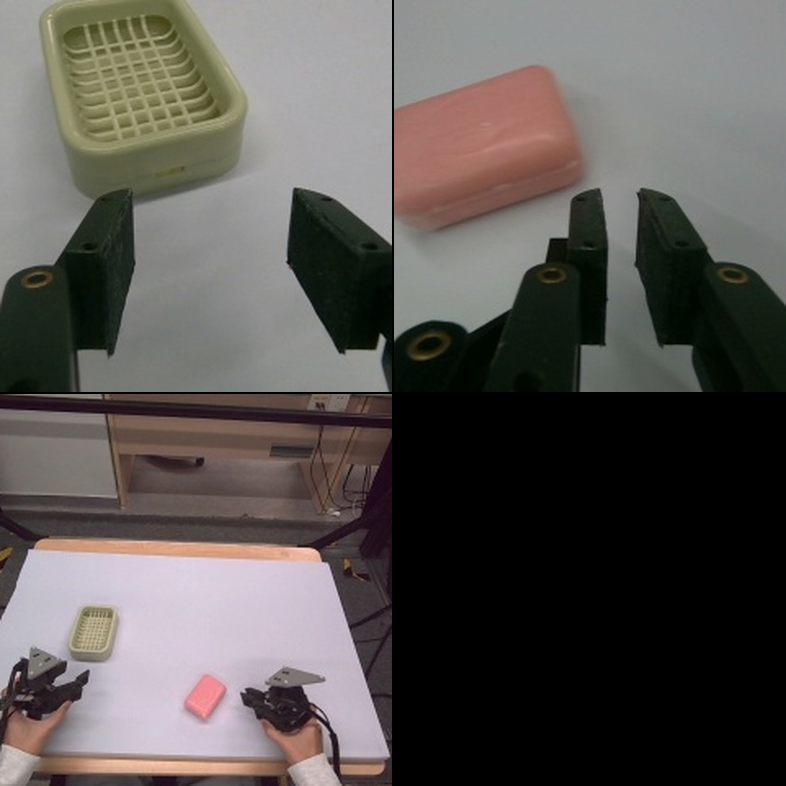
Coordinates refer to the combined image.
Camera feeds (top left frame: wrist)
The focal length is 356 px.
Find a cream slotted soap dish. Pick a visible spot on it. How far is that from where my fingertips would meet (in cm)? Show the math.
Where the fingertips would meet: pixel (204, 219), depth ≈ 11.4 cm
Cream slotted soap dish: pixel (155, 154), depth ≈ 15.2 cm
Ahead = object depth − fingertip depth = 15.2 − 11.4 = 3.8 cm
Right of the fingertips ≈ -1.8 cm
Down from the fingertips ≈ -2.5 cm
Distance = √(ahead² + right² + down²) = √(3.8² + (-1.8)² + (-2.5)²) = 4.9 cm
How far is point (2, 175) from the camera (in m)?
0.175
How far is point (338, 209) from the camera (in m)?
0.087
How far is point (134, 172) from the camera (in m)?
0.155
